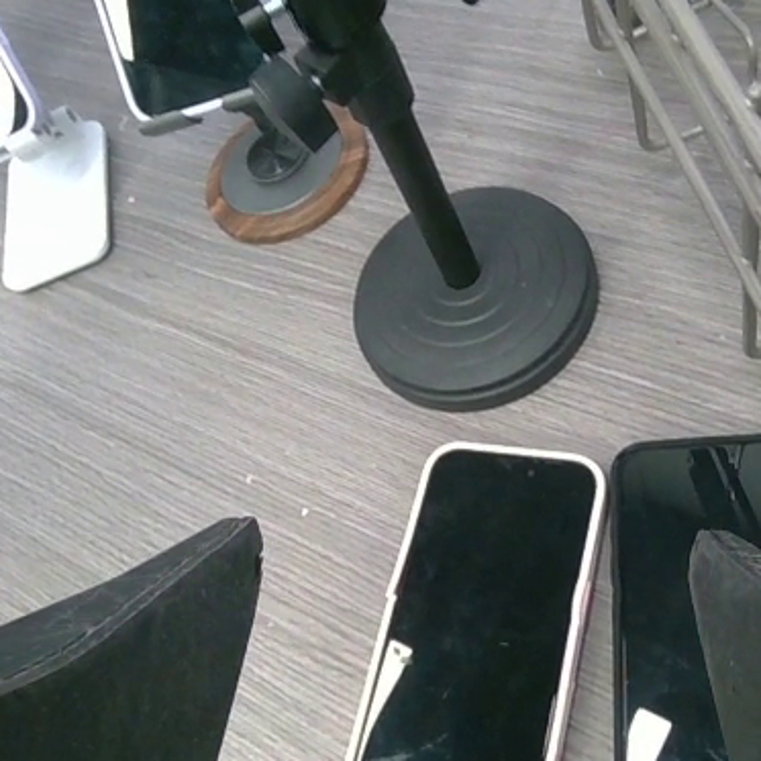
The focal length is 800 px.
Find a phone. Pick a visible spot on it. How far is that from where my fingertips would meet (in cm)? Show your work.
Where the fingertips would meet: at (471, 548), depth ≈ 14.9 cm
Phone: at (458, 733), depth ≈ 28.2 cm
Ahead = object depth − fingertip depth = 28.2 − 14.9 = 13.3 cm
Right of the fingertips ≈ -0.7 cm
Down from the fingertips ≈ 8.1 cm
Straight-line distance = √(ahead² + right² + down²) = √(13.3² + (-0.7)² + 8.1²) = 15.6 cm
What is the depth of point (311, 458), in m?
0.36
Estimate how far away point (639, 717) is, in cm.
26.9
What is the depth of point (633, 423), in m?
0.32
